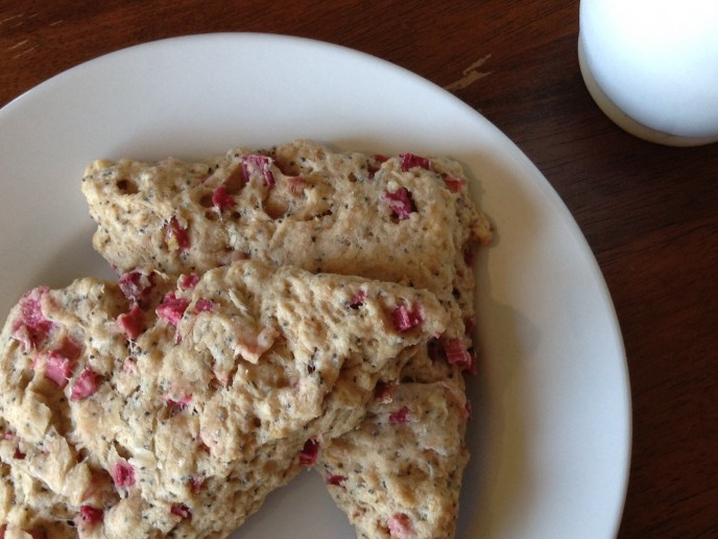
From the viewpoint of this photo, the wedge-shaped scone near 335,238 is 27.7 cm away.
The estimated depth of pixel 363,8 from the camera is 33.2 cm.
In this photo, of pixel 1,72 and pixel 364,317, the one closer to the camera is pixel 364,317.
